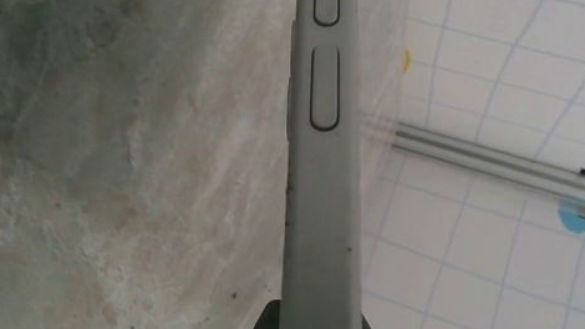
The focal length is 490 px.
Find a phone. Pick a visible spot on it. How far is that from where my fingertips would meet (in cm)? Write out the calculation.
Where the fingertips would meet: at (310, 325), depth: about 9.6 cm
Phone: at (324, 105), depth: about 7.3 cm
Ahead = object depth - fingertip depth = 7.3 - 9.6 = -2.3 cm
Right of the fingertips: about 0.2 cm
Down from the fingertips: about -4.1 cm
Straight-line distance = sqrt(ahead^2 + right^2 + down^2) = sqrt((-2.3)^2 + 0.2^2 + (-4.1)^2) = 4.7 cm
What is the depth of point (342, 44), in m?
0.078
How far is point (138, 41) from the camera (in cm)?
11.8
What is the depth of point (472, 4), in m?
0.462
